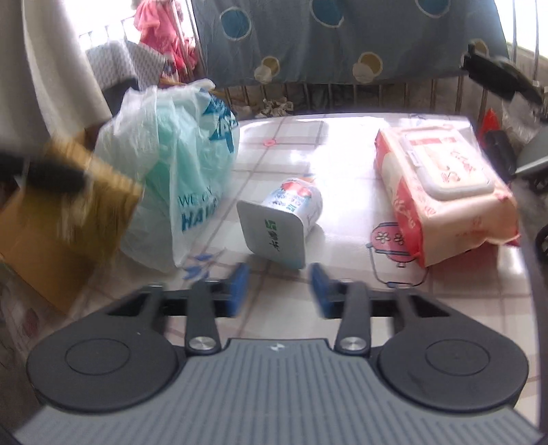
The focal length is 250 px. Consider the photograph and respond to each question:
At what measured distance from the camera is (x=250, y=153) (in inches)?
15.02

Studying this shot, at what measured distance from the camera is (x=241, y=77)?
152.4 cm

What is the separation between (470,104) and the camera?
1004 millimetres

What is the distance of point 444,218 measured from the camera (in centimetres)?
17.0

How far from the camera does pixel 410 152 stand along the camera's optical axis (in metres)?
0.235

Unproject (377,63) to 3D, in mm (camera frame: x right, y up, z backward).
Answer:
(506, 783, -1072)

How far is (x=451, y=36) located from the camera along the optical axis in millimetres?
758

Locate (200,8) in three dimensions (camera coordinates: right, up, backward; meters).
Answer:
(-0.543, 1.421, -1.255)

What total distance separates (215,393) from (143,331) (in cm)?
3.0

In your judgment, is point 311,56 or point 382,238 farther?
point 311,56

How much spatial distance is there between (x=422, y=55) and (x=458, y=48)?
209 millimetres

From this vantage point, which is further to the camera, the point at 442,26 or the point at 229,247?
the point at 442,26

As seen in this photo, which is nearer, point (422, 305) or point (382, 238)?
point (422, 305)

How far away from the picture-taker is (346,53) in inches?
43.81

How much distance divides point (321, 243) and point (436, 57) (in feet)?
4.139

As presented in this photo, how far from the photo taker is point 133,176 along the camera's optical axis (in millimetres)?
216

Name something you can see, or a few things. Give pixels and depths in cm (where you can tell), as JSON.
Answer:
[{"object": "cardboard box", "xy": [31, 246]}, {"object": "strawberry yogurt cup", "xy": [281, 223]}, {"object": "plastic bag", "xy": [178, 164], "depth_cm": 22.8}, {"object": "tiled tablecloth", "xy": [343, 144], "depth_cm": 35.0}, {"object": "blurred golden block", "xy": [99, 195]}]

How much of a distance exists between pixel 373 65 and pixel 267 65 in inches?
25.41
